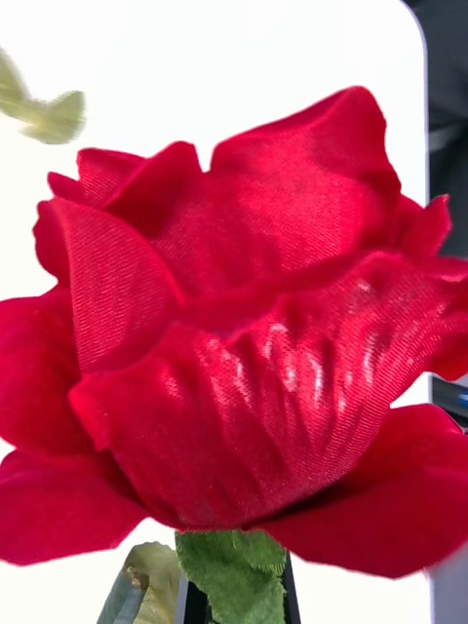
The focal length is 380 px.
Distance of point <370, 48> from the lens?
~363 mm
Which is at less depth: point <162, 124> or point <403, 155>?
Point <162, 124>
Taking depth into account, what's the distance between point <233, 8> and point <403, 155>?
~208 mm
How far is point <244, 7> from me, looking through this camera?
~312 mm
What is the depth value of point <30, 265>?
~257 mm
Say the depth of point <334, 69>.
~349 mm
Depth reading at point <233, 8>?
~308 mm
